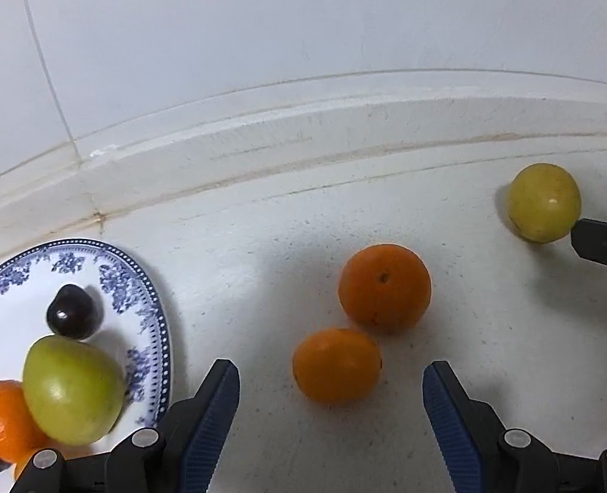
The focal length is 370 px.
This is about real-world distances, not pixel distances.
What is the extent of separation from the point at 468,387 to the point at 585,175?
9.58 inches

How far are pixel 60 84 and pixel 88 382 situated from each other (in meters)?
0.189

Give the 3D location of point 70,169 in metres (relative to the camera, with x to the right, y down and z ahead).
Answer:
(-0.169, -0.058, 0.223)

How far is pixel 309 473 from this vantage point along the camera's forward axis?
12.4 cm

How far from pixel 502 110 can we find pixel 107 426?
347 mm

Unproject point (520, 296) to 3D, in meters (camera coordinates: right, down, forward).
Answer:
(0.117, 0.026, 0.173)

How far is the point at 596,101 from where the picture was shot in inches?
10.85

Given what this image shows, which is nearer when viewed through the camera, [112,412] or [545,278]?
[112,412]

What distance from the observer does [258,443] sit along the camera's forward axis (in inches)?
5.30

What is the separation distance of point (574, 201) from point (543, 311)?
69 mm

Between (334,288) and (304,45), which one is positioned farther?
(304,45)

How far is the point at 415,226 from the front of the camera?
0.706 ft

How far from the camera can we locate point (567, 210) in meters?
0.171

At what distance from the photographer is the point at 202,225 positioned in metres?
0.231

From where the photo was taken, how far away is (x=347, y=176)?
10.03 inches

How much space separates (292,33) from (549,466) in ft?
0.817

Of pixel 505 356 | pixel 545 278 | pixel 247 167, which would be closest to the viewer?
pixel 505 356

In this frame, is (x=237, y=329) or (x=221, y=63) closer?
(x=237, y=329)

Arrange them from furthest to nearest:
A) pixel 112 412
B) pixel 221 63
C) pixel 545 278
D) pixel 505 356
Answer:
pixel 221 63 > pixel 545 278 > pixel 505 356 > pixel 112 412

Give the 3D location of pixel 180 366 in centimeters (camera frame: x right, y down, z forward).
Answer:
(-6.0, 5.6, 16.3)

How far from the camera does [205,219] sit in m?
0.235

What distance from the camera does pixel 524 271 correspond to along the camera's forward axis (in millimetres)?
185

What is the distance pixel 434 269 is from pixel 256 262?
9.9 centimetres
